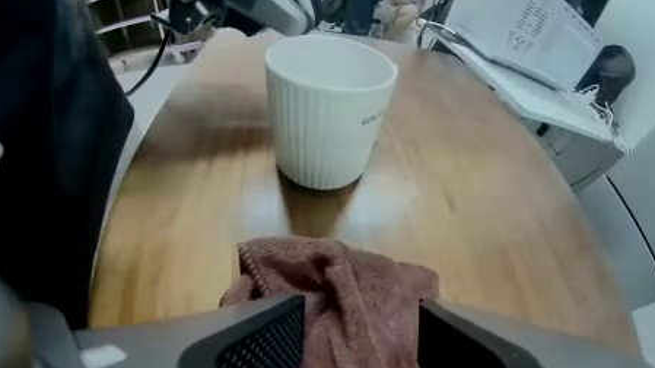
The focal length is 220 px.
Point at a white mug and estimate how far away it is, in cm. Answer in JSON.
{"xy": [339, 124], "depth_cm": 14.3}
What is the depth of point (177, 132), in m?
0.196
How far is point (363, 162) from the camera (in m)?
0.192
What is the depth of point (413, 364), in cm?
12.2
